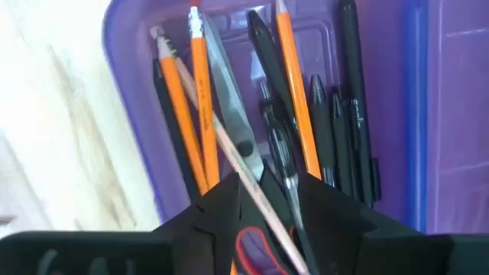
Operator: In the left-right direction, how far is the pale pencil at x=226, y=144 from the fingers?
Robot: 2.2 centimeters left to line up with the pale pencil at x=226, y=144.
